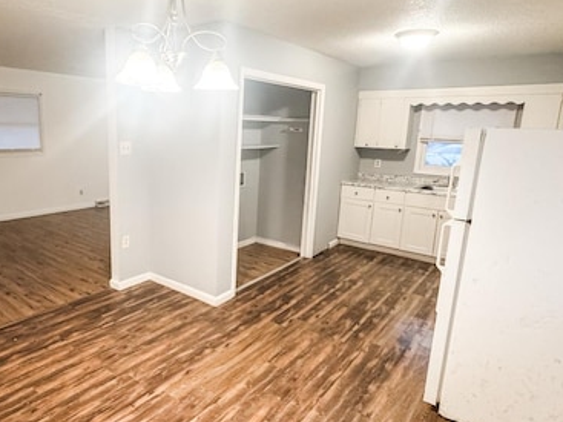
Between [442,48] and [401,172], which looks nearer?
[442,48]

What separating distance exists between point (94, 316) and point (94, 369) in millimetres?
747

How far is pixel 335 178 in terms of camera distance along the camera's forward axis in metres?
5.42

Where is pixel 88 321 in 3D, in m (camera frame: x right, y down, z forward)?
(-1.64, 0.92, 3.03)

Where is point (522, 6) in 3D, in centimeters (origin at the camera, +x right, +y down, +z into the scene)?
(158, -139, 296)

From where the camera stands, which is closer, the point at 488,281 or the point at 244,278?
the point at 488,281

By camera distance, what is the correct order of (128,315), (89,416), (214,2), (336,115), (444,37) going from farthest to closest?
(336,115), (444,37), (128,315), (214,2), (89,416)

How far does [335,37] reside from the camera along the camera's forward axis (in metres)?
3.77

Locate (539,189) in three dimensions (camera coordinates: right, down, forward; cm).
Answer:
(122, -11, 216)

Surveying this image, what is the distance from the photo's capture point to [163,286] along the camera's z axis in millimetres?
3854

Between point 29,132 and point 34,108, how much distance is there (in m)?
0.43

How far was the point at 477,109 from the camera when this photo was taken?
17.2 ft

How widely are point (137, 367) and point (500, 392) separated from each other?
7.06 ft

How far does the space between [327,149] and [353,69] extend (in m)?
1.25

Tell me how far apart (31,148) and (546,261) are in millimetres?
6908

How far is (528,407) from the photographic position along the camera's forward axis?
229 centimetres

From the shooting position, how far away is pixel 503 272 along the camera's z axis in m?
2.29

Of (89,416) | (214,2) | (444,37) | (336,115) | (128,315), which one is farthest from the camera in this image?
(336,115)

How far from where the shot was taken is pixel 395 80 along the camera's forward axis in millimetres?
5481

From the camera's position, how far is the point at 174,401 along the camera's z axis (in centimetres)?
228

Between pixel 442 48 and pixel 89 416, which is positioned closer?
pixel 89 416

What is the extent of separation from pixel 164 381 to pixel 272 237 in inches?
127

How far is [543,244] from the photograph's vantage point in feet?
7.17
